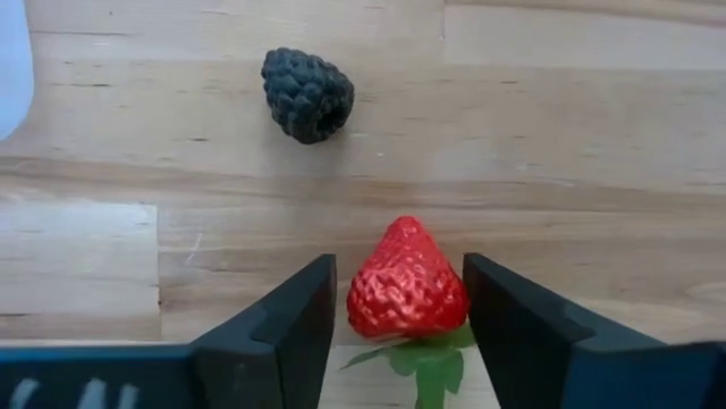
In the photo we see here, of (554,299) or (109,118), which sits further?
(109,118)

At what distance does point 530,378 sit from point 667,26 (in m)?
0.119

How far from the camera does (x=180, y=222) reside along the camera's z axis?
0.390 feet

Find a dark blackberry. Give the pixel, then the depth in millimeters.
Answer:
(306,93), 92 millimeters

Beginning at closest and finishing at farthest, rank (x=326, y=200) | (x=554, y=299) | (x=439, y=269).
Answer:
1. (x=554, y=299)
2. (x=439, y=269)
3. (x=326, y=200)

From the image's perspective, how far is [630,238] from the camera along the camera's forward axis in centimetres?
12.1

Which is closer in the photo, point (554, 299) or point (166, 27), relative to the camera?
point (554, 299)

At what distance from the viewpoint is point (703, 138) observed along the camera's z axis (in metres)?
0.119

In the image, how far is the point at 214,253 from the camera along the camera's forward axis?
0.120 meters

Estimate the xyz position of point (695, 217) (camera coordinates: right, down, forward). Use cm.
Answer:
(10.7, 0.4, 12.1)

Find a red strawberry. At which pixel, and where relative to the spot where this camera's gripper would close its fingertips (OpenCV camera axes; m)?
(405, 282), offset (-0.002, 0.001, -0.015)

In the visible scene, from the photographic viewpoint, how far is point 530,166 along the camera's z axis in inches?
4.69

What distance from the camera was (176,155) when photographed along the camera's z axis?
0.117 meters

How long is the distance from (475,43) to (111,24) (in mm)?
114

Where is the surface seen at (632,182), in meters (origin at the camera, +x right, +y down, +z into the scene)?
(0.086, -0.008, 0.120)

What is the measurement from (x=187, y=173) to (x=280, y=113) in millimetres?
43

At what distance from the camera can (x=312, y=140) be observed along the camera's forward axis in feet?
0.338

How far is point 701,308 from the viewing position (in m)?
0.123

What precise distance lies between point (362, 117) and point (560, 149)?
0.065 metres
